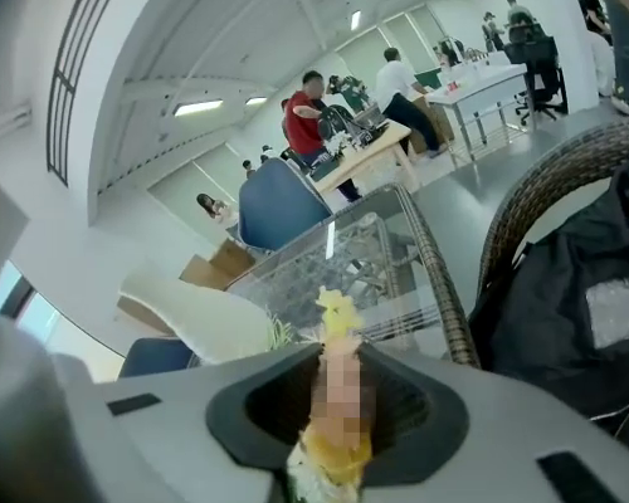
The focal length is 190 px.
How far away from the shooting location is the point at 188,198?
3.716 m

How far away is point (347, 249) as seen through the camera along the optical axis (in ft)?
1.007

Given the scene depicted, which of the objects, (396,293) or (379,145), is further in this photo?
(379,145)

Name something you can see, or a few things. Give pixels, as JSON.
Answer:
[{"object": "blossoms", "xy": [327, 467]}]

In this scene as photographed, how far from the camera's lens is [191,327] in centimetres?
21.7

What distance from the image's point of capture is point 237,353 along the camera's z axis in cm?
23.3

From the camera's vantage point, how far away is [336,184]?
4.285ft

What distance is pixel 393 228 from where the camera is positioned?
0.260m

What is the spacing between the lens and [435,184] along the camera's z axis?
118.0 centimetres

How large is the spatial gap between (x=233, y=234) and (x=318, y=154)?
2200mm

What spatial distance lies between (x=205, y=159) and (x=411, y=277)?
5.742 metres

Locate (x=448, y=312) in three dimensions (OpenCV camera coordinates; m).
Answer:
(0.109, 0.051, 0.127)

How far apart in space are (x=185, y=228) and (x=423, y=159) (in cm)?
415.7

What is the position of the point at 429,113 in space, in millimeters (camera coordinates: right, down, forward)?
(1285, -1645, 1679)

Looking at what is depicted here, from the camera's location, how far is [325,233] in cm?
39.5

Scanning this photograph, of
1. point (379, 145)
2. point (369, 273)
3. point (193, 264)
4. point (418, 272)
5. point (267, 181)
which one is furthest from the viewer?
point (193, 264)

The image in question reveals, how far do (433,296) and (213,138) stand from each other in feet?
20.924

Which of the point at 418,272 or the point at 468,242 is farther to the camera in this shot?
the point at 468,242
